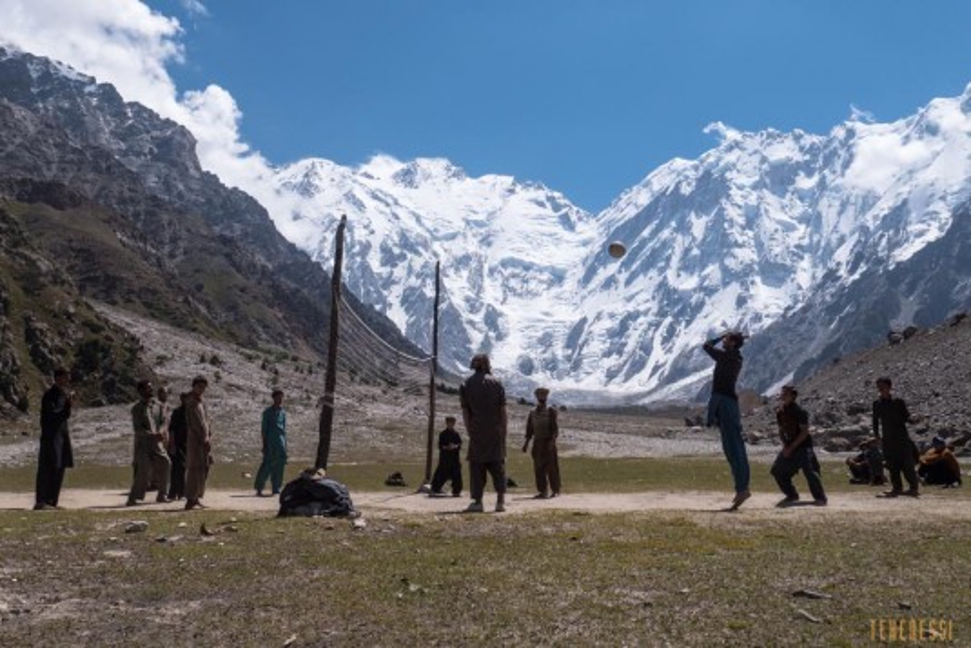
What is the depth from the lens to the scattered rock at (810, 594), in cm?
1063.3
